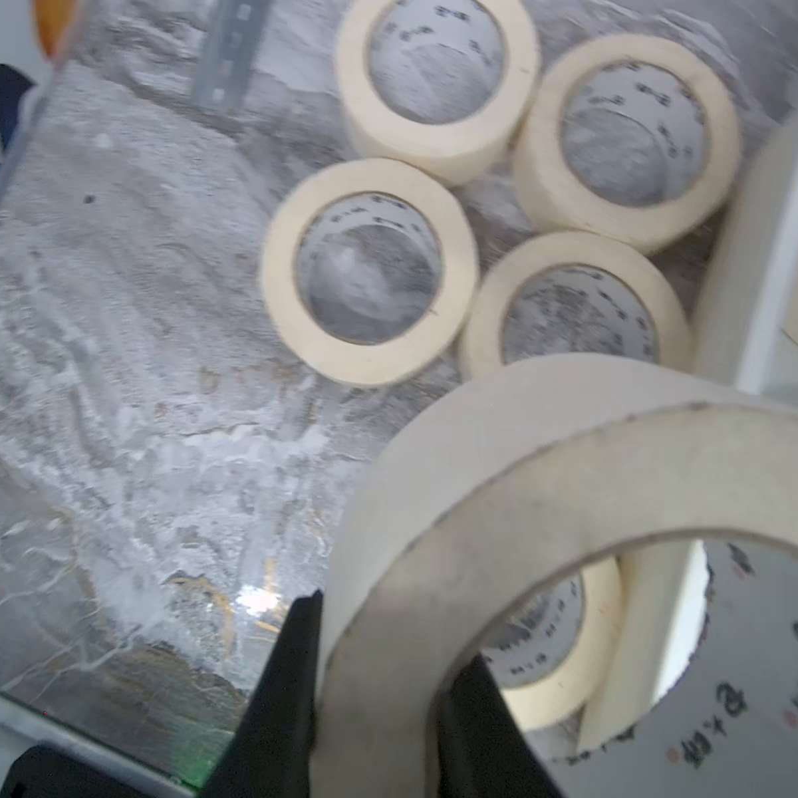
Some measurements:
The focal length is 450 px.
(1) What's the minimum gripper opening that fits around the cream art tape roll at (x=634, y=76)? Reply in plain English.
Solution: To fit around the cream art tape roll at (x=634, y=76), the fingers should spread 11.5cm.
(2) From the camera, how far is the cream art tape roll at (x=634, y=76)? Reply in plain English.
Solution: Seen from the camera, the cream art tape roll at (x=634, y=76) lies at a depth of 25.5cm.
